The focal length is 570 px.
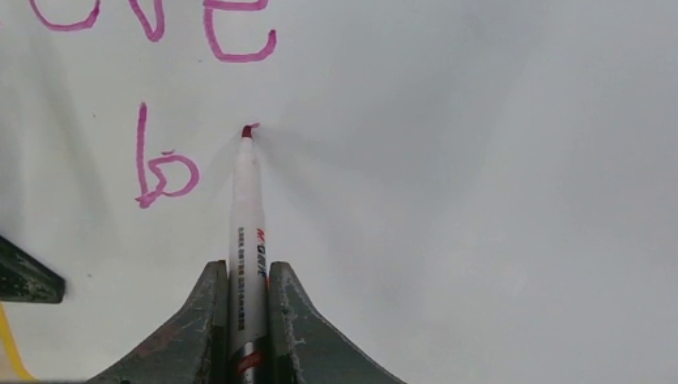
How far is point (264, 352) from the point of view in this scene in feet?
0.301

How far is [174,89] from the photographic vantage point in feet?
0.585

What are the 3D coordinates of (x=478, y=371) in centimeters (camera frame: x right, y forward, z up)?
(6.5, 27.5, -8.5)

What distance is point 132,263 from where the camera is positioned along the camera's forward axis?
0.750ft

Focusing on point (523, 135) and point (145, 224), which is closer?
point (523, 135)

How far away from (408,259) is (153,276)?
0.107 m

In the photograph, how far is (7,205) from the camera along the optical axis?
0.208 meters

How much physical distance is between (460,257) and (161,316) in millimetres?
133

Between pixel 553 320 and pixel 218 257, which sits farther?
pixel 553 320

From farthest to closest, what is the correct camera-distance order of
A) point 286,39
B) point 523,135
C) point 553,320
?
point 553,320 > point 523,135 > point 286,39

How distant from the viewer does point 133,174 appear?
0.655ft

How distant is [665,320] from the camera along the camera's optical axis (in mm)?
255

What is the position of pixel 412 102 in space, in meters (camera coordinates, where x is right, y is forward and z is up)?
(0.022, 0.184, 0.028)

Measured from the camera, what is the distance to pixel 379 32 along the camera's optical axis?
0.553 ft

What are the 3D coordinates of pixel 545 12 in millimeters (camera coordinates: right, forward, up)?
(57, 167, 51)

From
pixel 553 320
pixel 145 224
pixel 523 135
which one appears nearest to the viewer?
pixel 523 135

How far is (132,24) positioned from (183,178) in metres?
0.059

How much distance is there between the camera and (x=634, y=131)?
19.3cm

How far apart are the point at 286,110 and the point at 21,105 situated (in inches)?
3.57

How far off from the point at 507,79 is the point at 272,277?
103 mm

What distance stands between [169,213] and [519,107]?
0.129m

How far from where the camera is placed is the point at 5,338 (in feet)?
0.858
